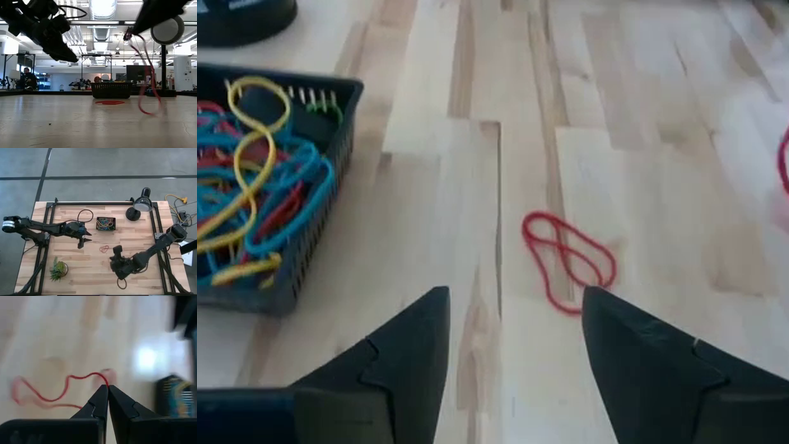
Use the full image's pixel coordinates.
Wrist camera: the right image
> Compute the lateral displacement of the bin seen at (210, 191) from the center of the fingertips.
0.145 m to the left
> How far must the end effector move forward until its tips are level with the bin seen at (210, 191)?
0.101 m
> Along the hand's up/down axis, how far is the bin seen at (210, 191) from the gripper's pointing line?
0.005 m up
